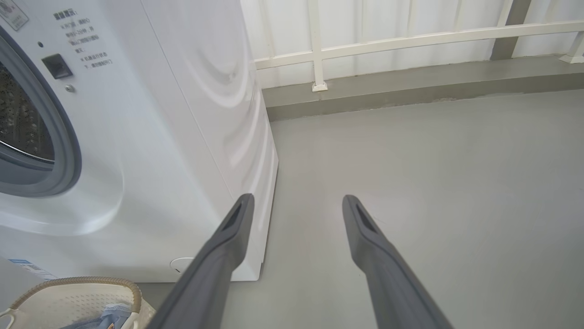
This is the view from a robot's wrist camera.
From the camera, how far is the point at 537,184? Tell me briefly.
Roughly 0.519 meters.

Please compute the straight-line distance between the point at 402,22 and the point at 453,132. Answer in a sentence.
The distance is about 0.492 meters.

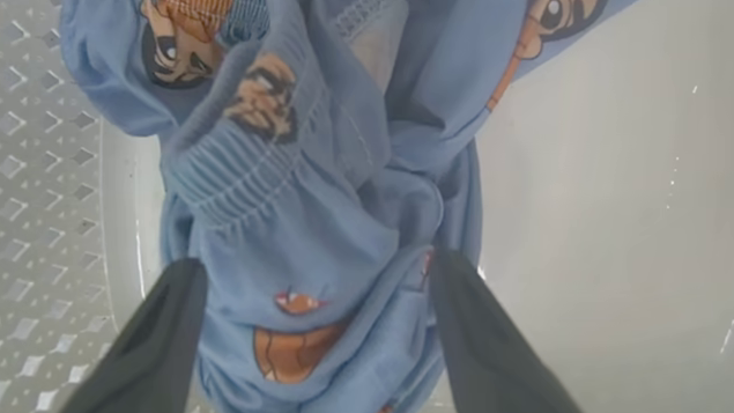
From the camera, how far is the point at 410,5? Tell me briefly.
Roughly 0.143 meters.

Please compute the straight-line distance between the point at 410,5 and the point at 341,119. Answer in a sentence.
The distance is about 0.048 meters.

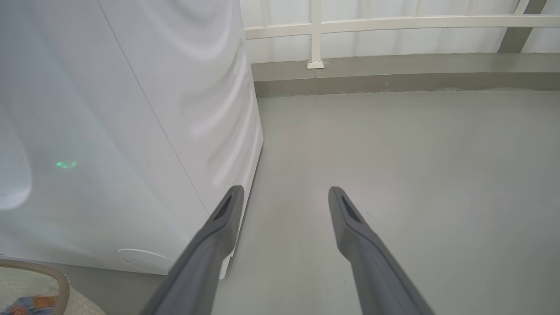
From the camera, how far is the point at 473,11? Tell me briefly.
Roughly 0.718 meters.

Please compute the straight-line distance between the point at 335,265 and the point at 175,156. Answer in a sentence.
The distance is about 0.317 meters.

